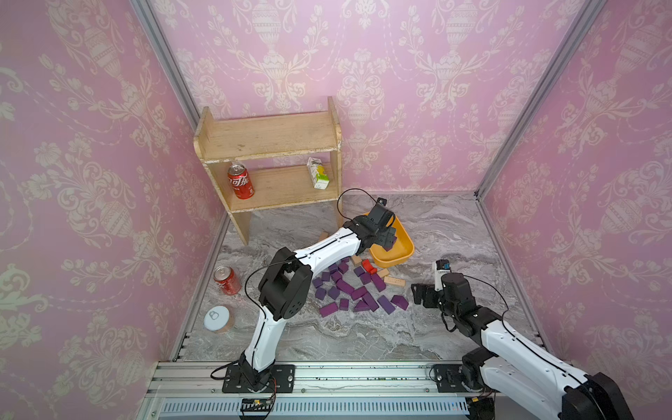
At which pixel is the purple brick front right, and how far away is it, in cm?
(388, 307), 88.7 cm
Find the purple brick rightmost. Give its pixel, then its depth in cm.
(400, 301), 88.0 cm
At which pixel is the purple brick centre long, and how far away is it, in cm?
(344, 287), 92.2 cm
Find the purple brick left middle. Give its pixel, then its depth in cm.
(320, 293), 90.8 cm
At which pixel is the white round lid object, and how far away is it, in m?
(216, 317), 0.814 m
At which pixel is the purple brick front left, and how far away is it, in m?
(324, 310), 0.881 m
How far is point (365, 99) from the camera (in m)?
0.912
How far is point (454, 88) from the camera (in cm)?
88.3
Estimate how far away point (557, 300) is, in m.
0.838
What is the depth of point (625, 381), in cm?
63.7
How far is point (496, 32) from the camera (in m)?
0.757
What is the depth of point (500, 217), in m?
1.138
